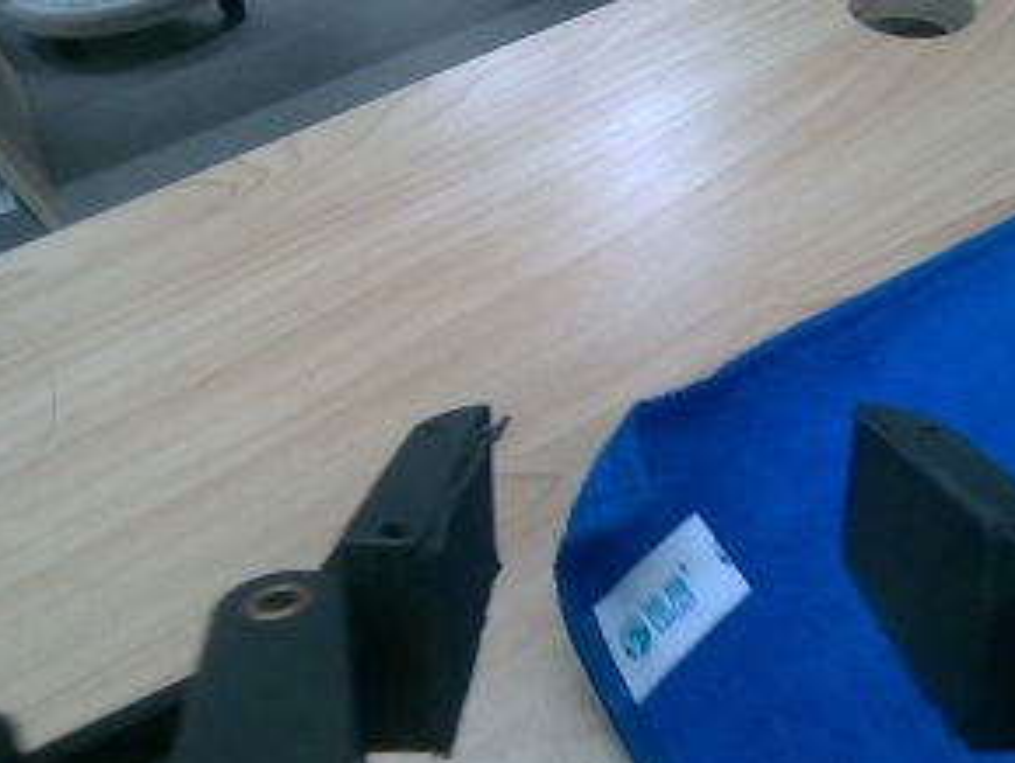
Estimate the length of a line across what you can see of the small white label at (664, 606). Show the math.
Actual size: about 2.1 cm
Endpoints: (629, 571), (698, 640)
Apparent size = sqrt((698 - 629)^2 + (640 - 571)^2) = 98 px
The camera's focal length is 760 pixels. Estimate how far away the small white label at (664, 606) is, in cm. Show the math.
Depth = focal length * actual size / apparent size = 760 * 2.1 / 98 = 16.3 cm
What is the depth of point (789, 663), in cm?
15.5
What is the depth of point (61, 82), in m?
1.471
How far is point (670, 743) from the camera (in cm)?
14.7
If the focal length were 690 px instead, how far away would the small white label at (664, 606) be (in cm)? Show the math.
Depth = focal length * actual size / apparent size = 690 * 2.1 / 98 = 14.8 cm
